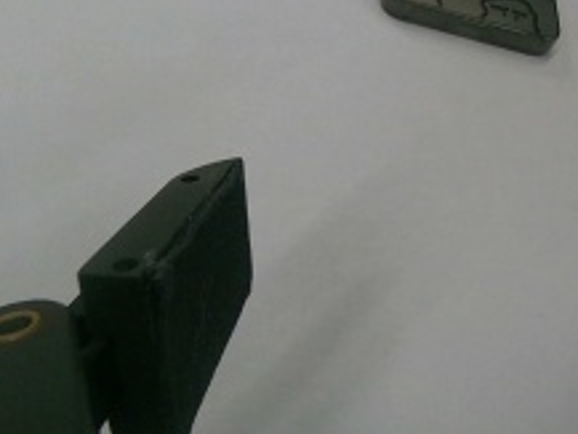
Which sits in front relative to the camera, pixel column 198, row 161 or pixel column 315, row 414?
=> Pixel column 315, row 414
Which sits in front relative to the camera, pixel column 51, row 278 or pixel column 195, row 121?
=> Pixel column 51, row 278
Which sits in front relative to the camera, pixel column 33, row 342 or pixel column 254, row 201?
=> Pixel column 33, row 342
Please tell me the depth of pixel column 496, row 235 as seen from the camera. A rough figure will do.
=> About 184mm
Roughly how far is pixel column 195, row 121 from pixel column 33, row 342 in the actual scene? A rough figure will do.
=> About 131mm
